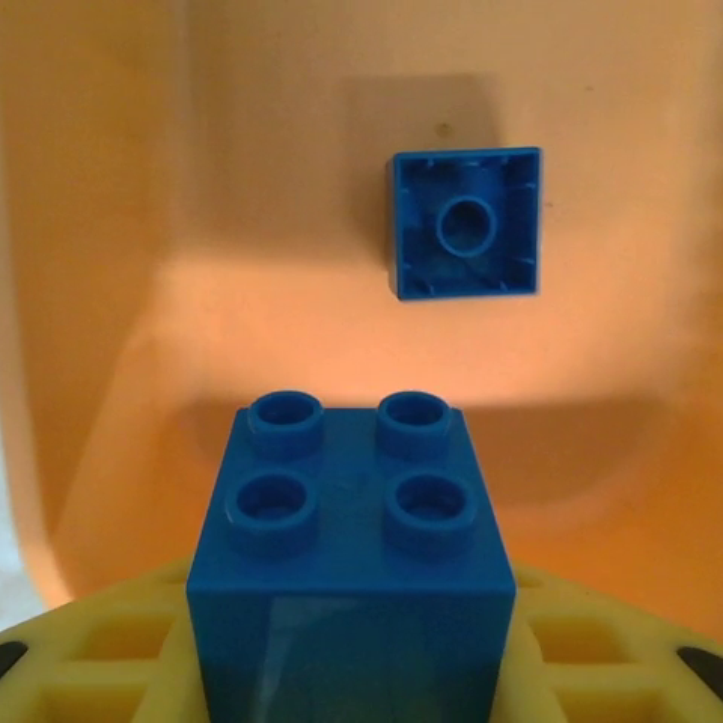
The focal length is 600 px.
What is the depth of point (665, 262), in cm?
15.3
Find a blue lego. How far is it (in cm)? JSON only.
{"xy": [350, 591], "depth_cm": 5.5}
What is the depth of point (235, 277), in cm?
15.1
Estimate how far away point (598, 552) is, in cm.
15.7
